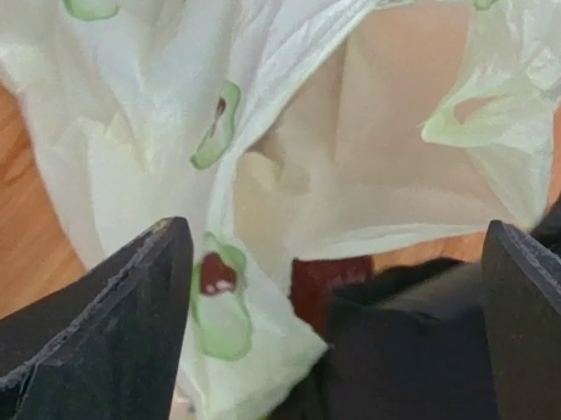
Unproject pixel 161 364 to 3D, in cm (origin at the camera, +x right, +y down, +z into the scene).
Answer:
(-1.8, 2.4, 12.8)

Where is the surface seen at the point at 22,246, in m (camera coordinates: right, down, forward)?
(-0.170, 0.023, 0.544)

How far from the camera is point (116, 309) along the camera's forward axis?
0.336 feet

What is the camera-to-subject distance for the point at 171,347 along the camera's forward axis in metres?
0.134

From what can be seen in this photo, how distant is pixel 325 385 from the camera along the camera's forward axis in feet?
1.011

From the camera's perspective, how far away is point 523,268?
12.3cm

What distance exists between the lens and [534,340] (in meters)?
0.110

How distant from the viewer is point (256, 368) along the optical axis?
0.325 m

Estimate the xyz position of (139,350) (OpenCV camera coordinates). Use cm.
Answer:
(-1.9, 1.9, 11.3)

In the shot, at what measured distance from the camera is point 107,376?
0.099m

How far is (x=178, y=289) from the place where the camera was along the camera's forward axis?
0.455 feet

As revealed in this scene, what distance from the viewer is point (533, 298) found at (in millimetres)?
113
